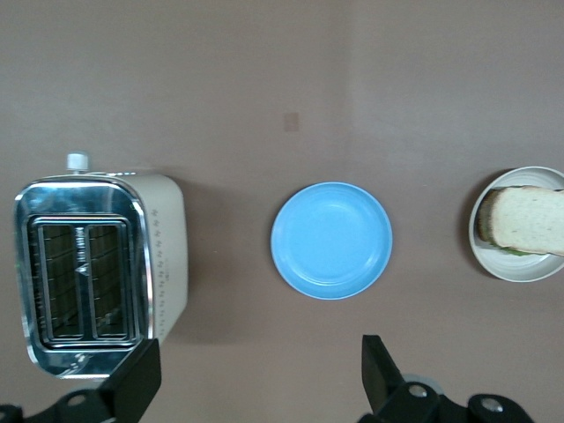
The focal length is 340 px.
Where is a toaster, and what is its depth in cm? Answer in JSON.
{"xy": [102, 244], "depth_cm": 40.6}
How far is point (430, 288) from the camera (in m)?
0.605
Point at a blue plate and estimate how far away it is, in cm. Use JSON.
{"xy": [331, 229], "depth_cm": 57.8}
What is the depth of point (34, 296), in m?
0.394
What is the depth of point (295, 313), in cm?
60.3
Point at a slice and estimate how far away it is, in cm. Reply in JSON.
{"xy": [520, 218], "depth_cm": 53.5}
